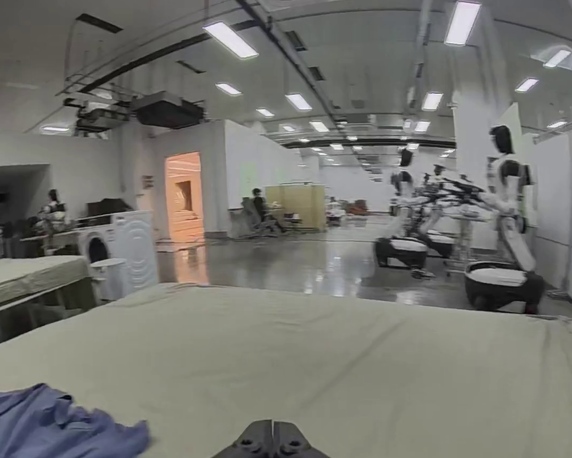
- depth check: the surface at (187, 217) beyond the surface at (34, 163)?
A: No
B: Yes
- B
- Give me the depth of the surface at (90, 327).
A: 2.6 ft
B: 3.9 ft
- A
- how far away is the surface at (200, 169) from the camera in this shot
A: 39.1 ft
B: 25.5 ft
C: 16.7 ft
- B
- How far away from the viewer does the surface at (432, 267) sit?
A: 6.1 ft
B: 12.9 ft
- B
- How far into the scene is the surface at (397, 125), counting from the camera?
A: 19.1 ft
B: 37.5 ft
C: 26.7 ft
D: 52.5 ft
- C
- Along the viewing direction, how far away is the surface at (252, 253)?
A: 18.7 ft
B: 31.5 ft
C: 52.9 ft
D: 11.1 ft
- A
- Find the real distance, not the image one, between the surface at (90, 327) and the surface at (252, 253).
A: 9.2 ft
B: 16.1 ft
C: 5.2 ft
D: 28.4 ft
- B
